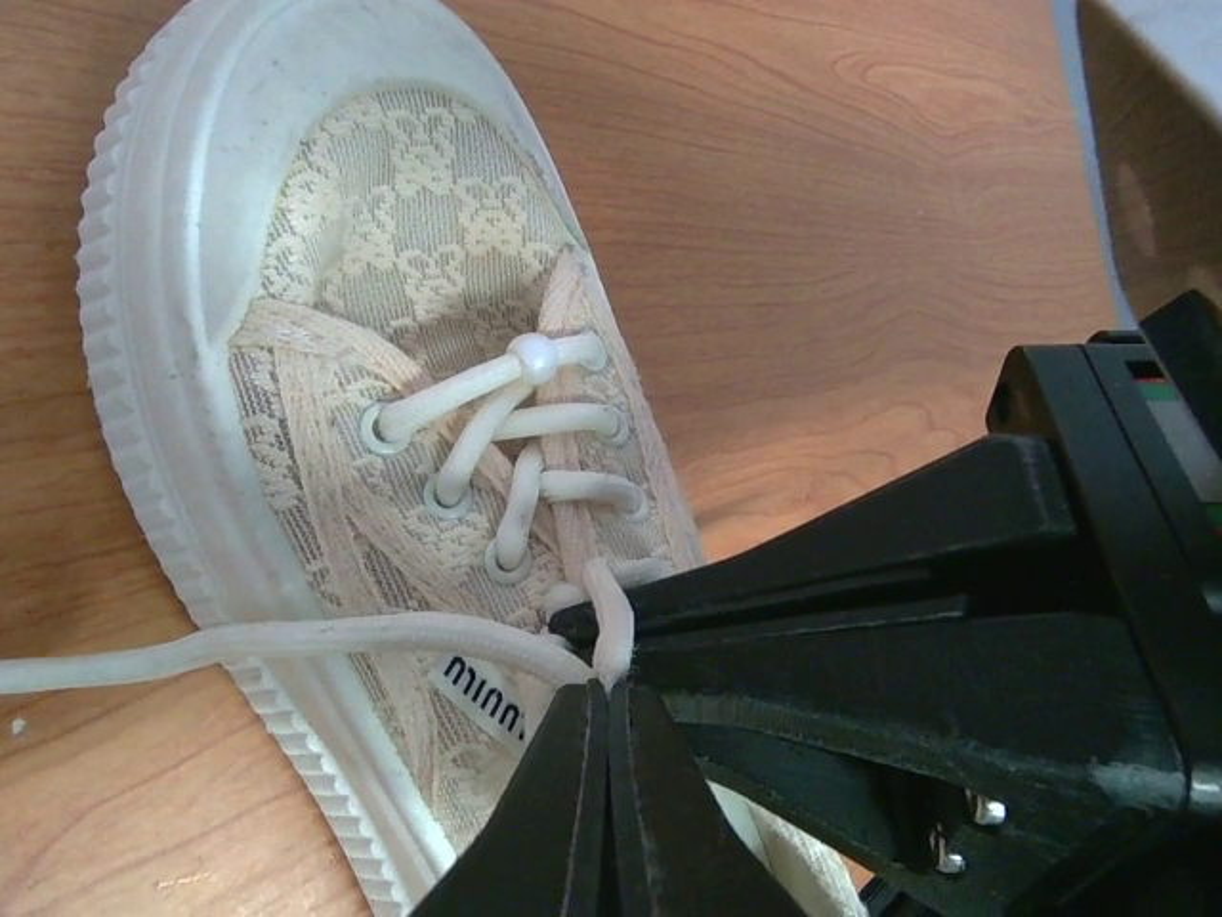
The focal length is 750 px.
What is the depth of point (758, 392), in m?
0.265
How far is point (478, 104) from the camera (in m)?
0.142
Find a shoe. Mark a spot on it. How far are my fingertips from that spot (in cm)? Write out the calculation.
Where the fingertips would meet: at (609, 731), depth ≈ 9.5 cm
Shoe: at (375, 411), depth ≈ 12.5 cm
Forward = object depth - fingertip depth = 12.5 - 9.5 = 3.0 cm
Right of the fingertips ≈ -3.9 cm
Down from the fingertips ≈ -4.3 cm
Total distance = √(forward² + right² + down²) = √(3.0² + (-3.9)² + (-4.3)²) = 6.5 cm
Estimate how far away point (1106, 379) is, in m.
0.108
